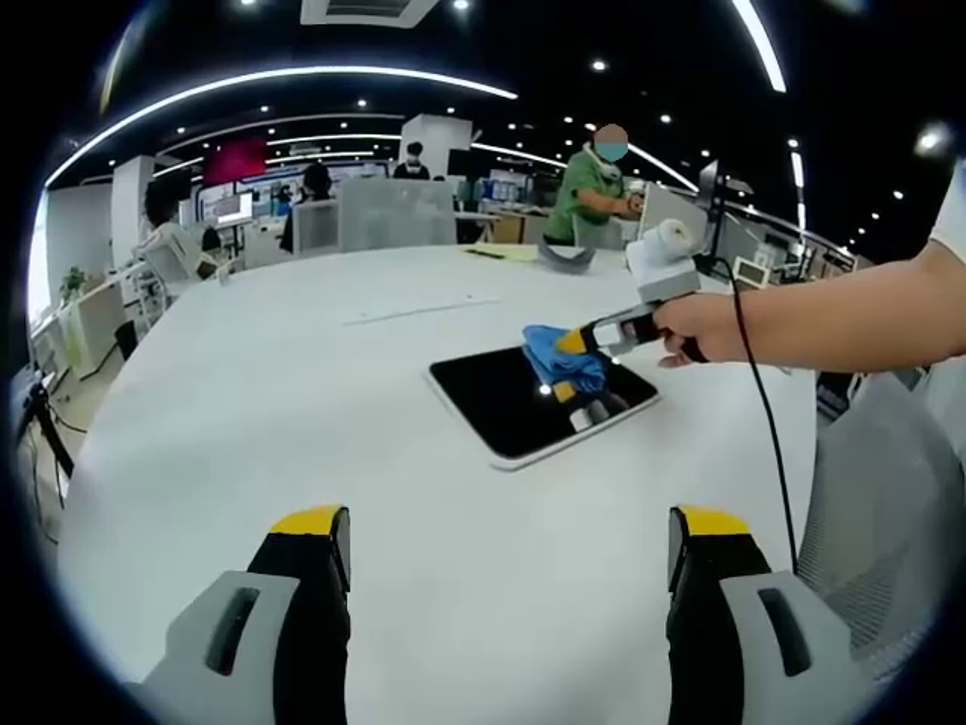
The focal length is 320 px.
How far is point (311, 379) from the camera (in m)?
0.31
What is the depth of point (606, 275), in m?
0.94
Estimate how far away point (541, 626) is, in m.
0.14
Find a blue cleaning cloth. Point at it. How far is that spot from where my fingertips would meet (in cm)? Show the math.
Where the fingertips would meet: pixel (495, 493), depth ≈ 12.4 cm
Blue cleaning cloth: pixel (554, 366), depth ≈ 36.2 cm
Forward = object depth - fingertip depth = 36.2 - 12.4 = 23.8 cm
Right of the fingertips ≈ 6.3 cm
Down from the fingertips ≈ -5.4 cm
Distance = √(forward² + right² + down²) = √(23.8² + 6.3² + (-5.4)²) = 25.2 cm
